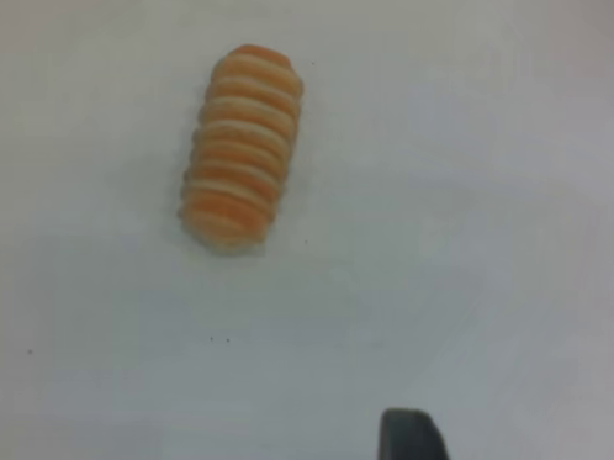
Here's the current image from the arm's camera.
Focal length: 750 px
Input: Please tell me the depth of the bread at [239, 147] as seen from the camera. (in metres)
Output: 0.455
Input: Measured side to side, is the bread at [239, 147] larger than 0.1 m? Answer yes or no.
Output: No.
